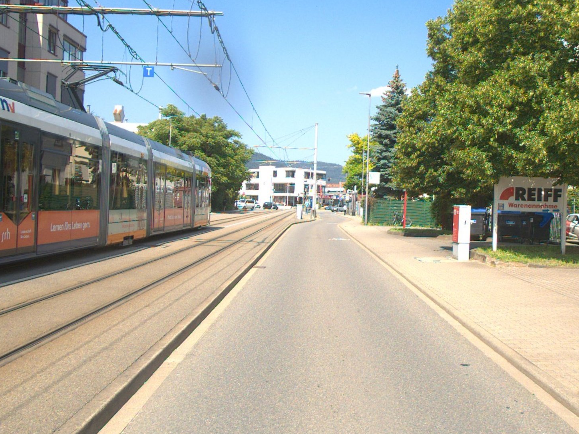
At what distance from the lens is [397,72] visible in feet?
180

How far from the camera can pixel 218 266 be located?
1461cm

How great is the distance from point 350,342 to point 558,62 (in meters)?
13.4

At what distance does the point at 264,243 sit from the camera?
2321 cm

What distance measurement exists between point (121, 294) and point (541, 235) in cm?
2090

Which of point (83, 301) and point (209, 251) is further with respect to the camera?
point (209, 251)

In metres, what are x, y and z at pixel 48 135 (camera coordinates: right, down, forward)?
(-4.69, -1.51, 12.89)

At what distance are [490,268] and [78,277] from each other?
9.40 m

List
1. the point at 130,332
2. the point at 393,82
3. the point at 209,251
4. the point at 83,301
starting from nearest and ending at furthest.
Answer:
the point at 130,332 → the point at 83,301 → the point at 209,251 → the point at 393,82

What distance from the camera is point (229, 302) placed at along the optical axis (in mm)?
10174

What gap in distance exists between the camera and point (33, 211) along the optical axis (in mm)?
12633

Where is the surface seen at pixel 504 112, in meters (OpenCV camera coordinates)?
(6.71, -3.11, 19.74)

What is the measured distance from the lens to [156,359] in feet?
20.0

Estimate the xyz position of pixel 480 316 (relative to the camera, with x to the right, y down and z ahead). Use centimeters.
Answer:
(267, 133, 890)

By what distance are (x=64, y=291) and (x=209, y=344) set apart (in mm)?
3467

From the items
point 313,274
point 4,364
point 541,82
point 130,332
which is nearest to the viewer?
point 4,364

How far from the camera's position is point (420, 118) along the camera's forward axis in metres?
31.4

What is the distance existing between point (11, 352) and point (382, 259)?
44.3 ft

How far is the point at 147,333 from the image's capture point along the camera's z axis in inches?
275

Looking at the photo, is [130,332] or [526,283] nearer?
[130,332]

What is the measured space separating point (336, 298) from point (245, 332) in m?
3.19

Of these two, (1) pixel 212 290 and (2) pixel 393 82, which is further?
(2) pixel 393 82

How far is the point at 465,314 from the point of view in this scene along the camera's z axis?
29.6 ft
